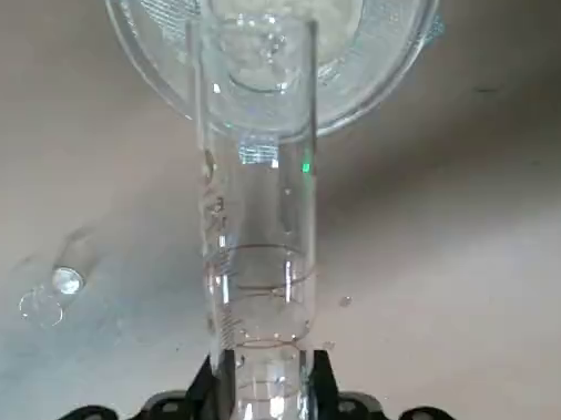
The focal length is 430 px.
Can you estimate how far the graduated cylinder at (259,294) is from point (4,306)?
43.5 centimetres

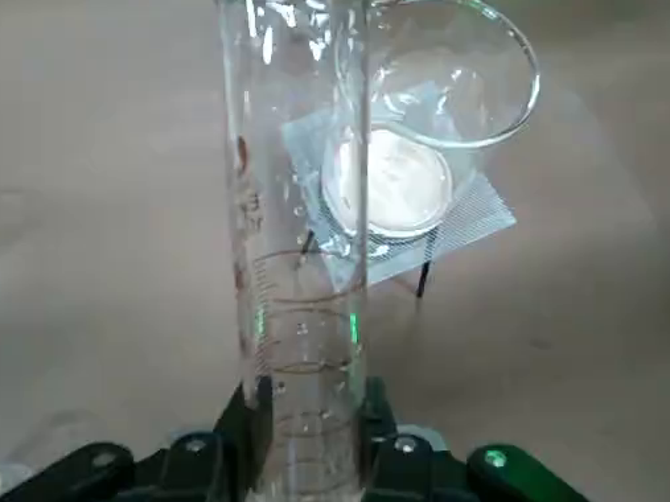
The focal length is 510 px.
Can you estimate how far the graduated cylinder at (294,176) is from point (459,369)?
37.0 centimetres

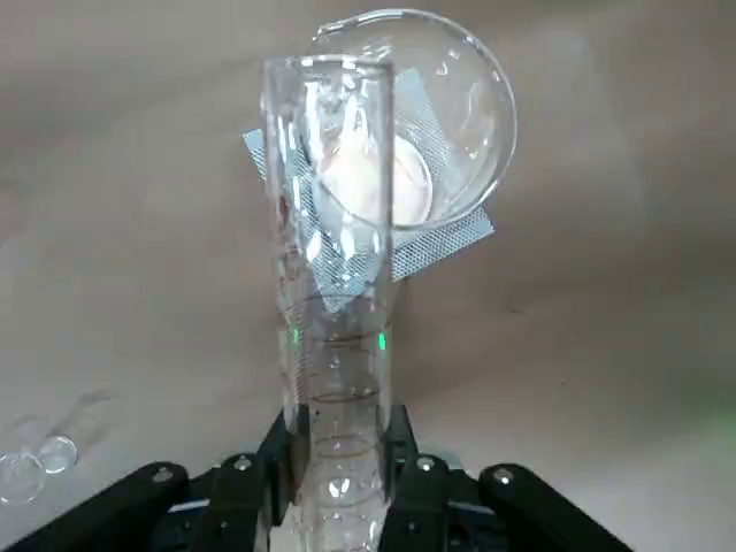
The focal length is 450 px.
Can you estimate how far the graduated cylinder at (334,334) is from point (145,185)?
37.1 centimetres

